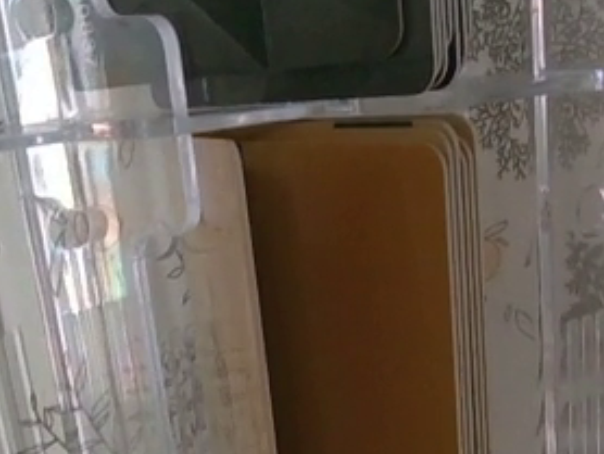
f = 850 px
[request] Point 350,33 is how far from the camera?
[reply] 9.5 centimetres
[request] closest to cam between point 546,250 and point 290,246?
[reply] point 290,246
[request] Which has the larger distance to the camera, point 348,77 or point 509,51?
[reply] point 509,51
[request] Depth to point 329,179, please.
[reply] 10.5 centimetres
[request] Check: point 311,98 nearer than 6 centimetres to camera?
[reply] no
[request] Kindly provide the distance between point 348,77 and point 329,179.
[reply] 1.4 centimetres
